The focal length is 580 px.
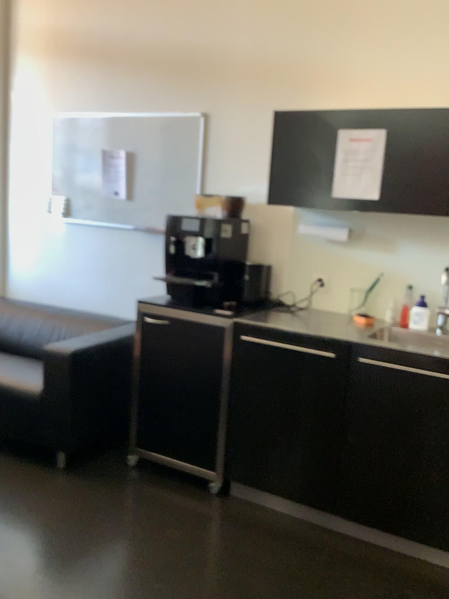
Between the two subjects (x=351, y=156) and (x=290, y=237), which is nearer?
(x=351, y=156)

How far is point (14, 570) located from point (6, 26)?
137 inches

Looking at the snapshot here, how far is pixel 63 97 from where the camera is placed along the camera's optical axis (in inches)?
152

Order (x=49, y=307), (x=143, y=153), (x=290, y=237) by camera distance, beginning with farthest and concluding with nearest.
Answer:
(x=49, y=307), (x=143, y=153), (x=290, y=237)

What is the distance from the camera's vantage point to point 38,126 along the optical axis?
400cm

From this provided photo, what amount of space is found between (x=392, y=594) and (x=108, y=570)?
1.09 meters

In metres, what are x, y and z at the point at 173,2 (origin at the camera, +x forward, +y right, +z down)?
(3.38, -0.29, -1.72)

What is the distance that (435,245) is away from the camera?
281cm

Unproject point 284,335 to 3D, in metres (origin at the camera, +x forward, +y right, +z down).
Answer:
(2.60, 0.27, 0.16)

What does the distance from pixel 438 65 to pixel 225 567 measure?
2.40m

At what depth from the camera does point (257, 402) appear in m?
2.70

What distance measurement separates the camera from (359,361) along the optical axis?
2428 mm

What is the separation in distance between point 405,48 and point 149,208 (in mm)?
1688

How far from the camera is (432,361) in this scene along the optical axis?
2.28 meters

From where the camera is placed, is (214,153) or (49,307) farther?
(49,307)

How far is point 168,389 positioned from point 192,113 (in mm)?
1591

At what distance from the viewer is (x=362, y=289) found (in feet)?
9.90

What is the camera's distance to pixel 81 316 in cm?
397

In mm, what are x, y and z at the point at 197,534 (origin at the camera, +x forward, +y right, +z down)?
(2509, -113, 1008)

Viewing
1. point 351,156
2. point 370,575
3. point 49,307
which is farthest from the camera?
point 49,307

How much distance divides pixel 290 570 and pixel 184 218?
1775mm

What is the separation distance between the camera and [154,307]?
298 centimetres

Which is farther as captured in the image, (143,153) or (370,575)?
(143,153)
